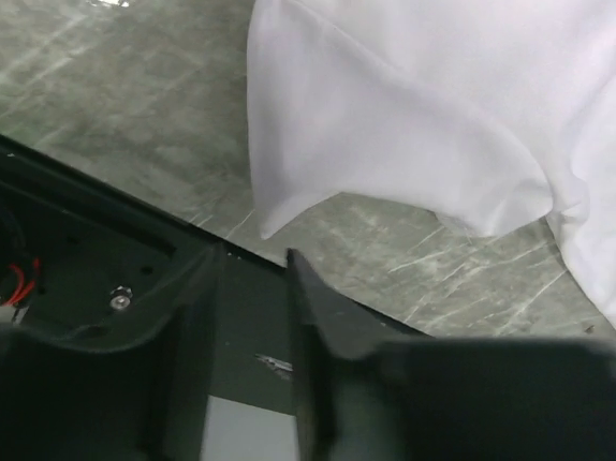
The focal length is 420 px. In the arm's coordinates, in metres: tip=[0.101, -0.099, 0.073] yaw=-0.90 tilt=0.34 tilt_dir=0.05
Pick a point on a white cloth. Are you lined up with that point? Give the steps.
White cloth: at (436, 79)
Where the gripper would land: (231, 162)
Offset right in the image: about 0.097 m
Offset up in the image: about 0.038 m
Image right, in the arm's axes = (cos(yaw), sin(yaw)) = (cos(-0.90), sin(-0.90)) = (0.622, -0.783)
Image up, in the arm's axes = (-sin(yaw), cos(yaw)) = (0.783, 0.622)
Move = offset right * image right + offset up * image up = 0.097 * (0.622, -0.783) + 0.038 * (0.783, 0.622) = (0.090, -0.052) m
Target = tip + move = (0.101, -0.099) + (0.090, -0.052) = (0.191, -0.151) m
Length of the move = sqrt(0.090^2 + (-0.052)^2) = 0.104 m
Lined up (within 0.02 m)? 0.104 >= 0.02, so no
